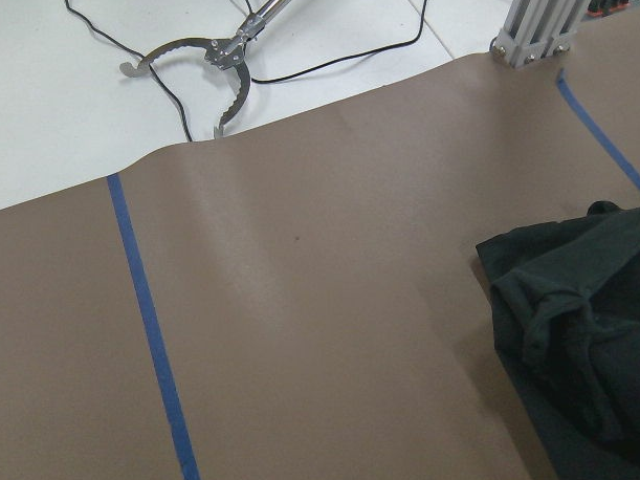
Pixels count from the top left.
Checking: how far is the aluminium post seen at column 536, row 29 from my camera right now? No need to be exact. -> 43 cm
Looking at this photo, what's the depth of pixel column 158, row 243? No need to be exact. -> 38 cm
Tell me the distance between the camera and the shirt seen at column 588, row 335. No need to be exact. -> 29 cm
